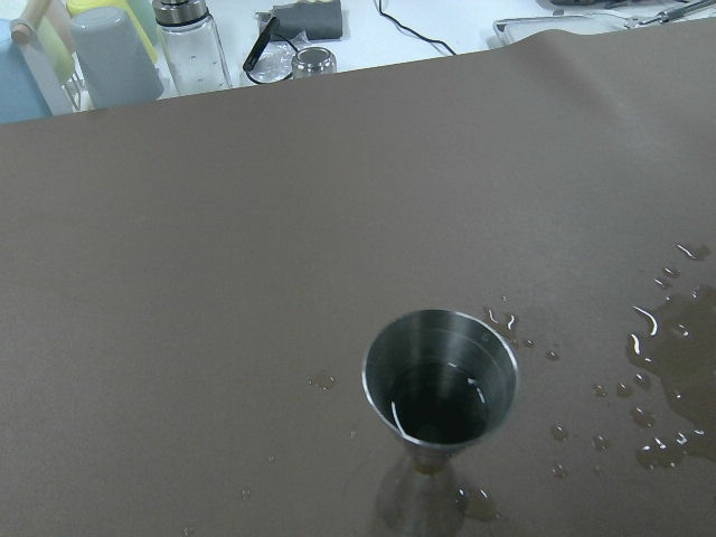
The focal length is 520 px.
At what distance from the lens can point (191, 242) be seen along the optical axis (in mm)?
364

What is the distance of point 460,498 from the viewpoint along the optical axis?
0.24 m

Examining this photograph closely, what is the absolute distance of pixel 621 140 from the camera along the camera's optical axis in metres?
0.42

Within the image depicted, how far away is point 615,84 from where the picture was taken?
0.48 m

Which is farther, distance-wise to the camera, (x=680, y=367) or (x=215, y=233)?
(x=215, y=233)

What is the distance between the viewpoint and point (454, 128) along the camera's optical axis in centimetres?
44.1

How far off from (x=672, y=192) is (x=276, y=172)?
0.29 metres

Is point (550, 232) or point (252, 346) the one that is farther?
point (550, 232)

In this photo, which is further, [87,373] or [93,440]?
[87,373]

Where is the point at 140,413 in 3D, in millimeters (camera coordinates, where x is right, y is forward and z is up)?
(-117, 279, -76)

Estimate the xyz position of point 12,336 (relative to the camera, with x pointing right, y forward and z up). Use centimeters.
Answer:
(-21.1, 31.6, -3.9)

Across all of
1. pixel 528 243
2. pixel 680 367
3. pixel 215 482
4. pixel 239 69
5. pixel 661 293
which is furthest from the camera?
pixel 239 69

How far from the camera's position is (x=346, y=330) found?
1.012 feet

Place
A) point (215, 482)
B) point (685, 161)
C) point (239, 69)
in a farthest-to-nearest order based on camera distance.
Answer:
1. point (239, 69)
2. point (685, 161)
3. point (215, 482)

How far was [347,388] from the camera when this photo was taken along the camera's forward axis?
0.28 m

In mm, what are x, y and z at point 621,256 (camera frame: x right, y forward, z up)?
(171, 338, 10)

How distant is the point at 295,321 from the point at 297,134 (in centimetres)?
19.7

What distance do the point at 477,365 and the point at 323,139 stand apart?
12.18 inches

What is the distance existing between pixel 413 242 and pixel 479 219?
0.170ft

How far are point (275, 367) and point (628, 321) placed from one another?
0.677ft

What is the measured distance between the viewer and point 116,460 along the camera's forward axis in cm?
26.2

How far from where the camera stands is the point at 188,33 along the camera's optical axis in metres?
0.51

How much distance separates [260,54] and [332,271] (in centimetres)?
49.1
